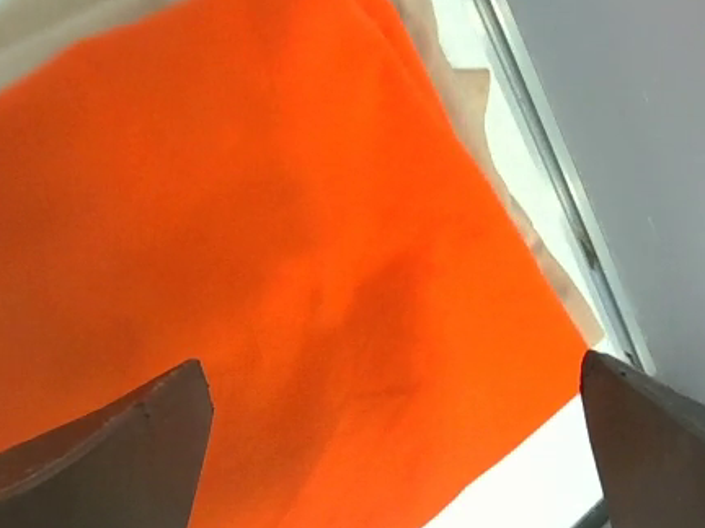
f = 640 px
1. Let me know whether the metal frame rail located at (537,140) is farther from the camera than 490mm.
no
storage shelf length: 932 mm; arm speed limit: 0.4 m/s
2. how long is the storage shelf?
the storage shelf is 932 mm long.
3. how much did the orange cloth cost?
i can't tell its price from a photo.
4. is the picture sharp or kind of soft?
a bit soft and blurry
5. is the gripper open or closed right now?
it's open
6. Need depth of the point at (516,527) from the camera.
370mm
7. Depth estimate for the point at (565,444), please.
382mm
